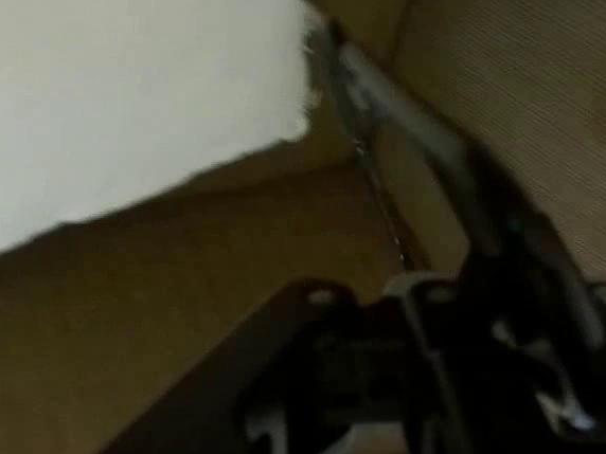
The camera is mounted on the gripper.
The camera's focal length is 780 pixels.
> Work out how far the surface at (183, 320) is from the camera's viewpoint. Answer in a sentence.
The surface at (183, 320) sits about 67.1 centimetres away.
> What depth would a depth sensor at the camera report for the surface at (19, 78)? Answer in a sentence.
Its depth is about 37.1 centimetres.
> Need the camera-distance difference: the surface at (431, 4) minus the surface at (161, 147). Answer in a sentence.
It's 15.4 centimetres deeper.
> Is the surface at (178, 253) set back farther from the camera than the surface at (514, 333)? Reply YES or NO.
YES
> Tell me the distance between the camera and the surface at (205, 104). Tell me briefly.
Maybe 46.3 centimetres.
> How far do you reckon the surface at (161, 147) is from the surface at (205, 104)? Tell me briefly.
About 3.8 centimetres.
